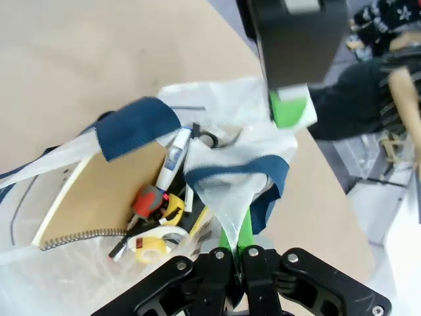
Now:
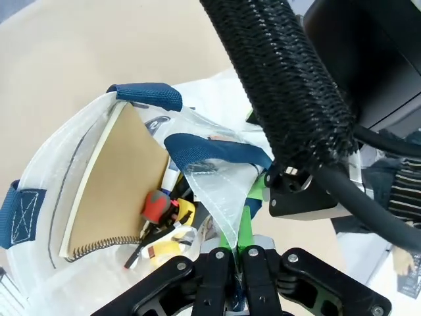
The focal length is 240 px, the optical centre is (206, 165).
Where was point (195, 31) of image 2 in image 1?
out of view
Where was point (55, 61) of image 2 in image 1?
[25, 49]
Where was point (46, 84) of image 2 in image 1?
[19, 70]
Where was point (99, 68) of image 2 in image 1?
[64, 46]
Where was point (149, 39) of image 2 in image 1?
[108, 11]
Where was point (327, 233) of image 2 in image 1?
[323, 177]
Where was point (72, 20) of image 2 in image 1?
[37, 12]
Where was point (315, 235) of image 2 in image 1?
[310, 180]
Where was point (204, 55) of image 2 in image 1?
[163, 15]
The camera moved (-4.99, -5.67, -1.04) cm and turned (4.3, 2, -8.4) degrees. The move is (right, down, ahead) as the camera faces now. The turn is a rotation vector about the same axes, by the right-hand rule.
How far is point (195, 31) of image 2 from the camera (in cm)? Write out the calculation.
In image 1: out of view, so can't triangulate
Depth by eye ≈ 40.4 cm
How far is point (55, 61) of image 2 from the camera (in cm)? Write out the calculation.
In image 1: (25, 49)
Lens distortion: too large to triangulate
Depth by eye ≈ 31.5 cm
